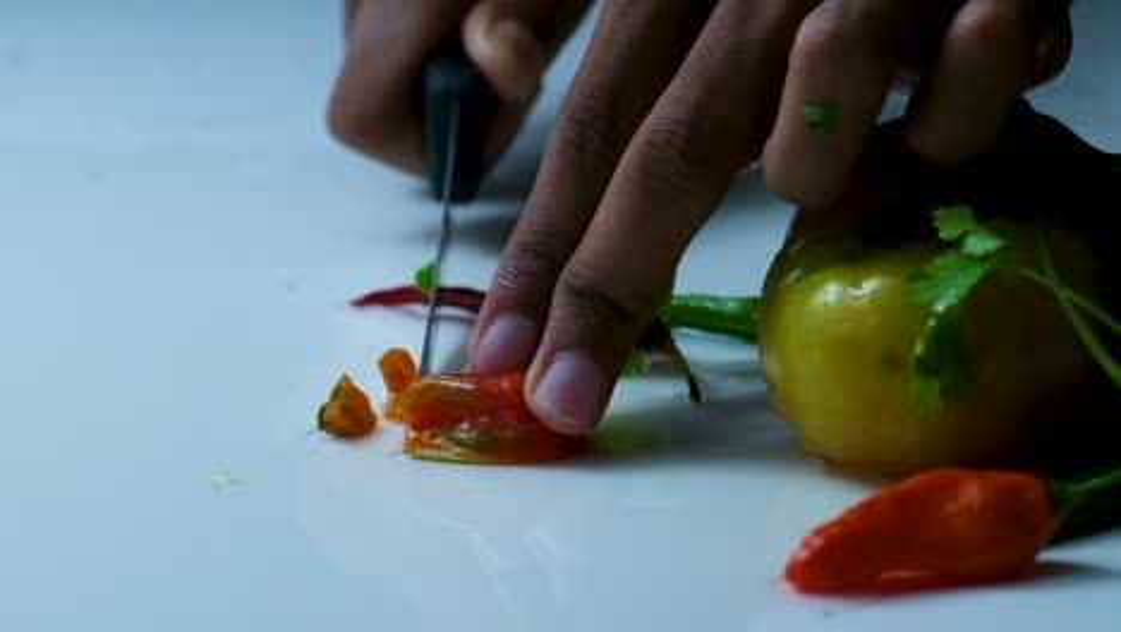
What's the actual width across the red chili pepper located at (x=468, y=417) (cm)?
roughly 1.7 centimeters
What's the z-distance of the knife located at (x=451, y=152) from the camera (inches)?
roughly 32.2 inches
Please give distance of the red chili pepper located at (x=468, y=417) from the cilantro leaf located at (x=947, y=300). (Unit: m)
roughly 0.104 meters
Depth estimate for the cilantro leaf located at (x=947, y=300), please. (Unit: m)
roughly 0.558 meters
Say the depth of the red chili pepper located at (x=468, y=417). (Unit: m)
roughly 0.611 meters
